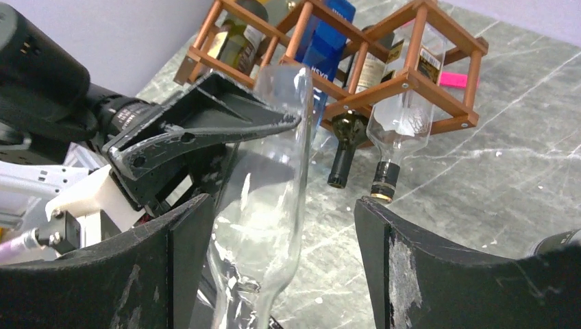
Q: From the wrist camera's view, on which side of the gripper, right or left, could another object sit while sharing the blue bottle at (329, 41)'s side?
A: right
Q: Turning the camera which way, right or left, would fail to move the rack at (404, 83) toward the centre of the frame?
A: left
